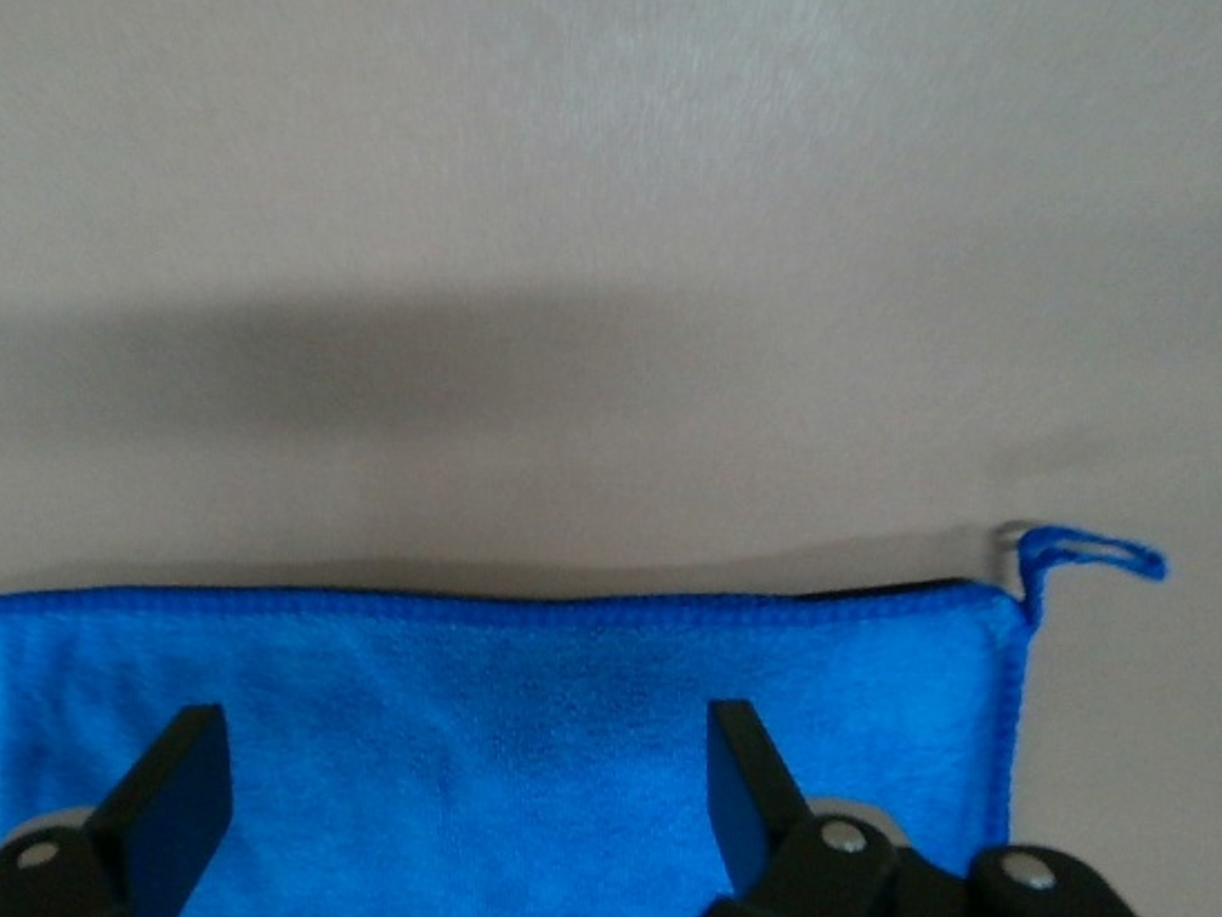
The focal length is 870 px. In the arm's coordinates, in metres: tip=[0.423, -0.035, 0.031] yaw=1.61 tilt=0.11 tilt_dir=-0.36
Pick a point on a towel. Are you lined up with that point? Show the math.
Towel: at (462, 768)
Spot straight below the gripper: (482, 640)
Error right in the picture ~ -0.005 m
Error up in the picture ~ -0.035 m
Picture right, in the arm's axes = (cos(yaw), sin(yaw)) = (cos(1.61), sin(1.61)) = (-0.039, 0.999)
Picture up, in the arm's axes = (-sin(yaw), cos(yaw)) = (-0.999, -0.039)
Move = error right * picture right + error up * picture up = -0.005 * (-0.039, 0.999) + (-0.035) * (-0.999, -0.039) = (0.035, -0.004) m
New position = tip + move = (0.423, -0.035) + (0.035, -0.004) = (0.458, -0.039) m
Distance to move = sqrt(0.035**2 + (-0.004)**2) = 0.035 m
Lined up (within 0.02 m)? 0.035 >= 0.02, so no
